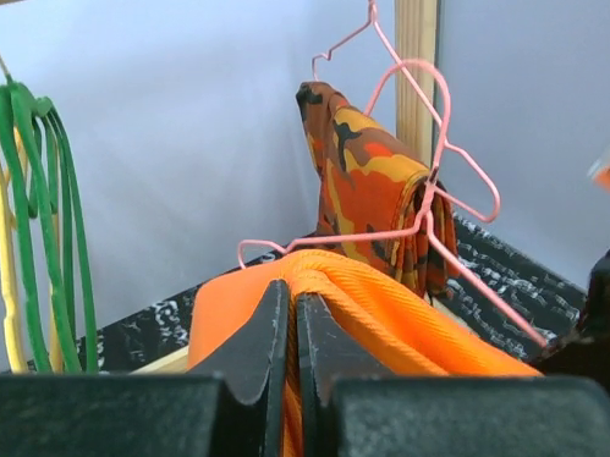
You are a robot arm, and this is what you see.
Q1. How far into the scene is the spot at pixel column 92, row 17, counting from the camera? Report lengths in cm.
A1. 60.6

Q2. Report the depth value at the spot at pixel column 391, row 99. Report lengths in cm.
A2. 92.4

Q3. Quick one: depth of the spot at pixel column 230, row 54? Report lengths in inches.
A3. 28.3

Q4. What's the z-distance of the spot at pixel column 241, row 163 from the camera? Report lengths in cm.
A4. 81.7

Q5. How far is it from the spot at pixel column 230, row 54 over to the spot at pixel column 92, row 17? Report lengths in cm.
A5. 19.6

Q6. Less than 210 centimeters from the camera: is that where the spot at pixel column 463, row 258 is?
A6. yep

